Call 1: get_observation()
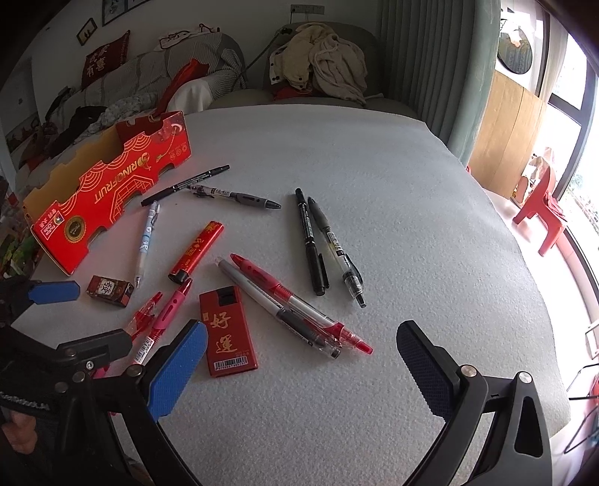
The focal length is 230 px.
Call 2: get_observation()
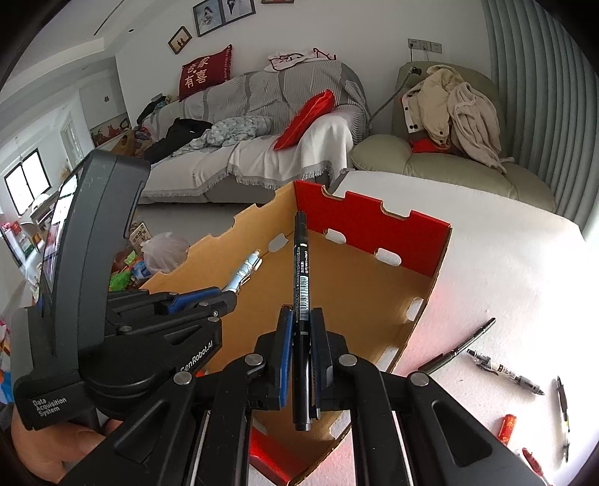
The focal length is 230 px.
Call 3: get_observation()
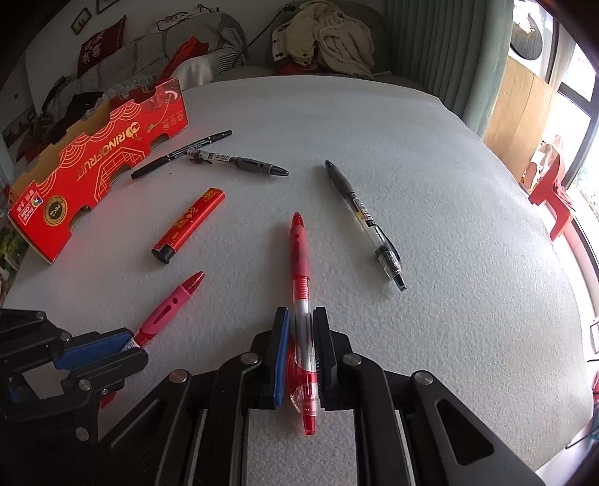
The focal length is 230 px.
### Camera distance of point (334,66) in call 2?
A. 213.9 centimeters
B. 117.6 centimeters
B

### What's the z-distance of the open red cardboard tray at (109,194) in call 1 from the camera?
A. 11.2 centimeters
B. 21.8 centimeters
B

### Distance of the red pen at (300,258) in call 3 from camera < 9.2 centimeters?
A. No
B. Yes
A

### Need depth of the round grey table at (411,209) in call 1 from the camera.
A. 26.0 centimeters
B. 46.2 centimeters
A

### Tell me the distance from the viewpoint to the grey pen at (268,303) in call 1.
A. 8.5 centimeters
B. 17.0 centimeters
B

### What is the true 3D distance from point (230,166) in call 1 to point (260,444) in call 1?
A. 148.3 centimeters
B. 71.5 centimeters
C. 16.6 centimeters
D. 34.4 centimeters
D

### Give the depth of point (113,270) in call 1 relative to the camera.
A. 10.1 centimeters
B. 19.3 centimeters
B

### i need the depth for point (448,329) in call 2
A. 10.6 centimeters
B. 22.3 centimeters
B

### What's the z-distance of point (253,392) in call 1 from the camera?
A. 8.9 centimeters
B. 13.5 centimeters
B

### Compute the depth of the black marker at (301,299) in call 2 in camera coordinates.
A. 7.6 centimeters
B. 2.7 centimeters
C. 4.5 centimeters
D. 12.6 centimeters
D

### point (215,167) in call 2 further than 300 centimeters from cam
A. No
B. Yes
A

